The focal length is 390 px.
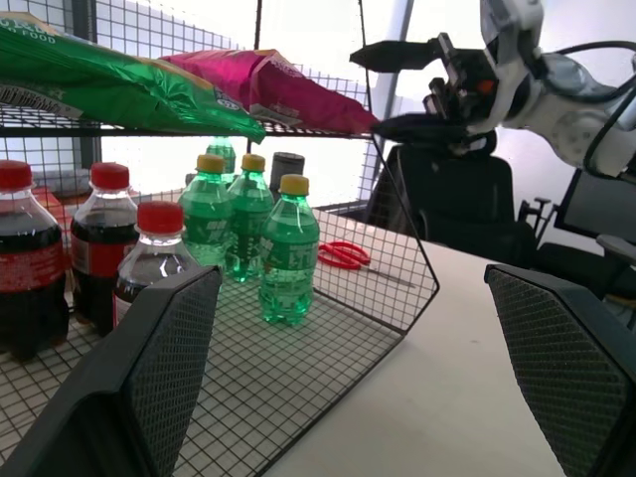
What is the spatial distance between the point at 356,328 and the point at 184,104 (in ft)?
1.04

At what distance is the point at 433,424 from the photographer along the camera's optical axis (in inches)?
12.65

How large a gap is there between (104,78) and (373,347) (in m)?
0.34

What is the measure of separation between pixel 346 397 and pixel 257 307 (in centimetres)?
15.8

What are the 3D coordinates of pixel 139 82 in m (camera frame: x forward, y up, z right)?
(0.182, 0.075, -0.083)

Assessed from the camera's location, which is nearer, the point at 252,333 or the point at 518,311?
the point at 518,311

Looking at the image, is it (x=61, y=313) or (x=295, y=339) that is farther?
(x=295, y=339)

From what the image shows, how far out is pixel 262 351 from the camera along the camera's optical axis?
14.87 inches

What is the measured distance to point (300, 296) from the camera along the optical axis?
414 mm

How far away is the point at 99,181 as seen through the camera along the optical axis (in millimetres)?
314

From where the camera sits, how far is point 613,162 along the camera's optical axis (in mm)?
346

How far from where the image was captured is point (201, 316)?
0.09 metres

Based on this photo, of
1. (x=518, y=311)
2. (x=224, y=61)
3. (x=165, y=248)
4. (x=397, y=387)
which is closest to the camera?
(x=518, y=311)

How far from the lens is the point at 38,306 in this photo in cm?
29.9

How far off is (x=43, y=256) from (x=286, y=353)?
22.1 centimetres

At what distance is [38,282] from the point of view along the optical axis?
0.29 meters

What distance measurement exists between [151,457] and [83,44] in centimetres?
17.8

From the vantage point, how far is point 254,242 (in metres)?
0.48

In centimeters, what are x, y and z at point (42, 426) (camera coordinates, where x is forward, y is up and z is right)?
(5.2, -2.5, -3.6)

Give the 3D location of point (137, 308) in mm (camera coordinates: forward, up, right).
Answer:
(72, -13, -33)

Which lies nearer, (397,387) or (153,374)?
(153,374)

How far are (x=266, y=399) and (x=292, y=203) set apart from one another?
0.18m

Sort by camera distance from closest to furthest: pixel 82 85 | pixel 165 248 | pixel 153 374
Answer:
pixel 153 374, pixel 82 85, pixel 165 248
